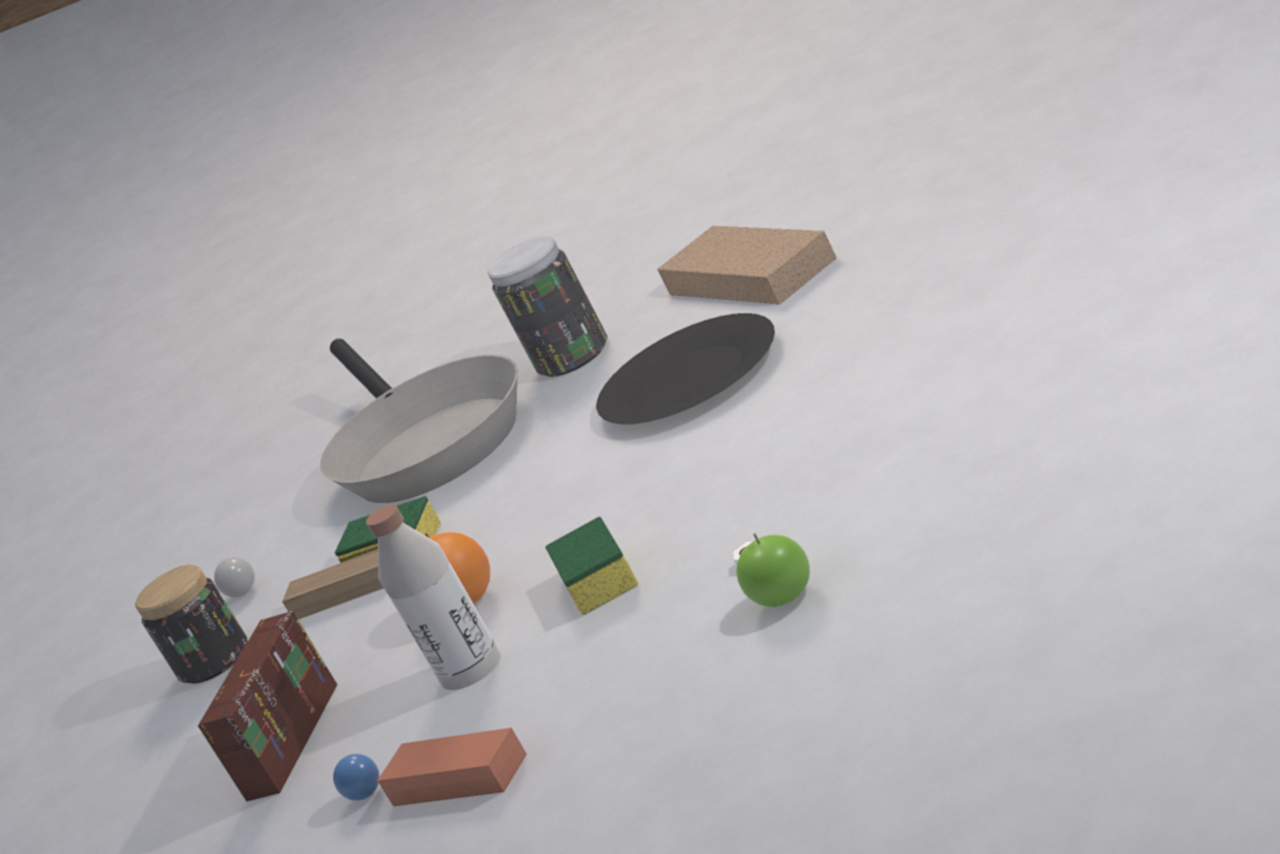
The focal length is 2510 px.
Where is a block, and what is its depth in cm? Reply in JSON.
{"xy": [333, 586], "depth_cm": 249.4}
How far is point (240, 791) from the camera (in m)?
2.229
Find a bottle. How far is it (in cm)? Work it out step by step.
Position in the image: (432, 602)
Edges: (378, 509), (477, 680)
Apparent size = sqrt((477 - 378)**2 + (680 - 509)**2) = 198 px
True size ~ 18.0 cm
Depth = focal length * true size / apparent size = 2510 * 18.0 / 198 = 228.2 cm
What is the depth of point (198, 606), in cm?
245.8
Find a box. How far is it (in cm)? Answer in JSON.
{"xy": [268, 706], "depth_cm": 223.9}
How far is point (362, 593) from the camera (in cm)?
249.4
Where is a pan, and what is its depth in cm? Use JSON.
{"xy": [421, 426], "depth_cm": 280.0}
